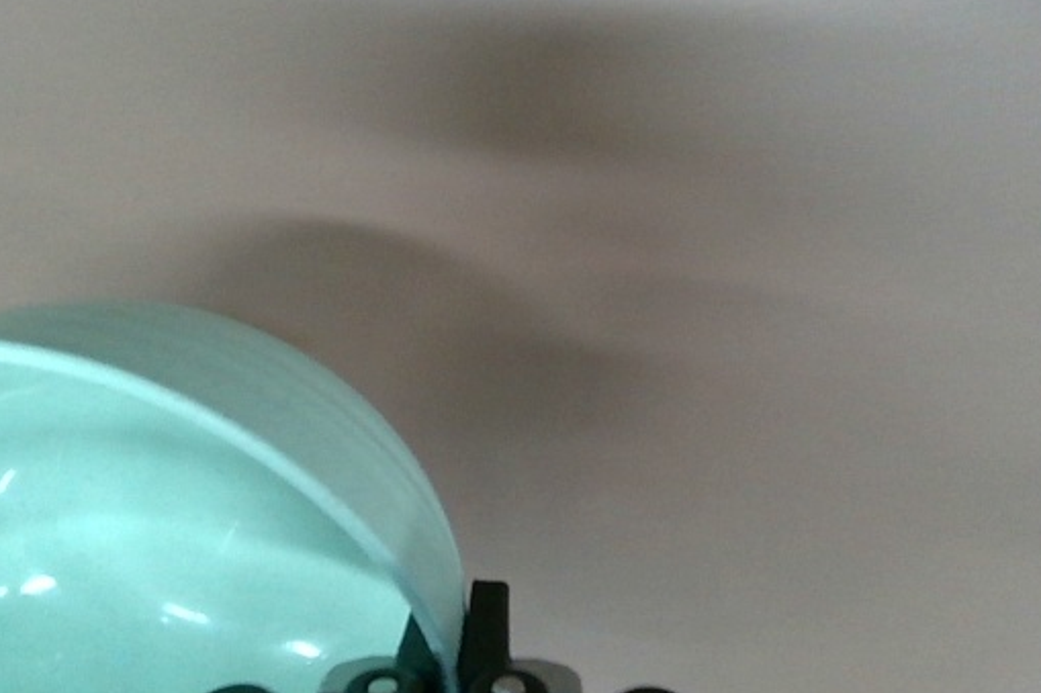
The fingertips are 8.9 cm off the table.
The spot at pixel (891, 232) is 0.0 cm above the table.
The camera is 21.0 cm above the table.
